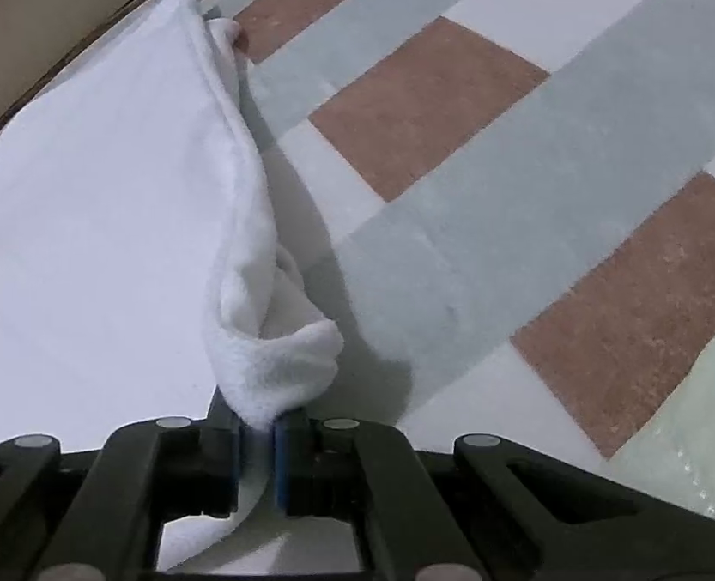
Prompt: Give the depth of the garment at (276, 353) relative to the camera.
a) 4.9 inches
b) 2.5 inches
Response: a) 4.9 inches

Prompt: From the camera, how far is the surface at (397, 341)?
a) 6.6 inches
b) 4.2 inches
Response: a) 6.6 inches

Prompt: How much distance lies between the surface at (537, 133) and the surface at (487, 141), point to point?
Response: 0.7 inches

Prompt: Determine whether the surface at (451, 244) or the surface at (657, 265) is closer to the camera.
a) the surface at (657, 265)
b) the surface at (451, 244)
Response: a) the surface at (657, 265)

